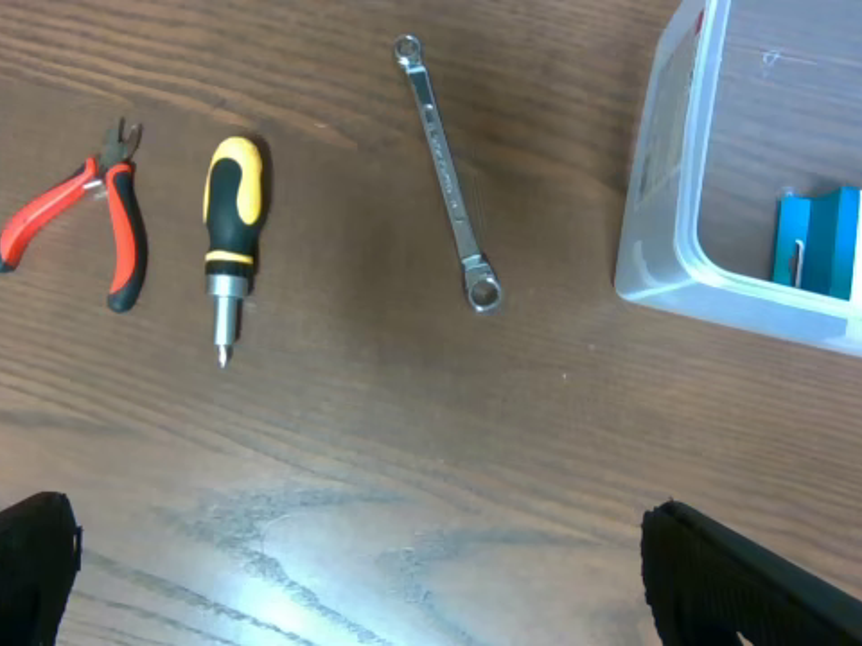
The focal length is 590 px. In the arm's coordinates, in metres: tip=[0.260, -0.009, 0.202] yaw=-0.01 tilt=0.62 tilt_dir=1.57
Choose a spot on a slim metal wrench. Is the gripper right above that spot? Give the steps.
Slim metal wrench: pixel (483, 288)
Going straight down, the gripper lands at: (362, 455)
Offset right in the picture ≈ 0.065 m
Offset up in the picture ≈ 0.089 m
Picture right, in the arm's axes = (cos(yaw), sin(yaw)) = (cos(-0.01), sin(-0.01)) = (1.000, -0.010)
Picture up, in the arm's axes = (-sin(yaw), cos(yaw)) = (0.010, 1.000)
Move = offset right × picture right + offset up × picture up = 0.065 × (1.000, -0.010) + 0.089 × (0.010, 1.000) = (0.066, 0.088) m
New position = tip + move = (0.260, -0.009) + (0.066, 0.088) = (0.326, 0.079) m
Distance to move = √(0.066² + 0.088²) = 0.110 m
Lined up (within 0.02 m)? 0.110 ≥ 0.02, so no
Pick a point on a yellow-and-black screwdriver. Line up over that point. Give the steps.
Yellow-and-black screwdriver: pixel (232, 214)
Going straight down, the gripper lands at: (362, 455)
Offset right in the picture ≈ -0.068 m
Offset up in the picture ≈ 0.121 m
Picture right, in the arm's axes = (cos(yaw), sin(yaw)) = (cos(-0.01), sin(-0.01)) = (1.000, -0.010)
Picture up, in the arm's axes = (-sin(yaw), cos(yaw)) = (0.010, 1.000)
Move = offset right × picture right + offset up × picture up = -0.068 × (1.000, -0.010) + 0.121 × (0.010, 1.000) = (-0.067, 0.122) m
New position = tip + move = (0.260, -0.009) + (-0.067, 0.122) = (0.193, 0.113) m
Distance to move = √((-0.067)² + 0.122²) = 0.139 m
Lined up before the move (within 0.02 m)? 0.139 ≥ 0.02, so no
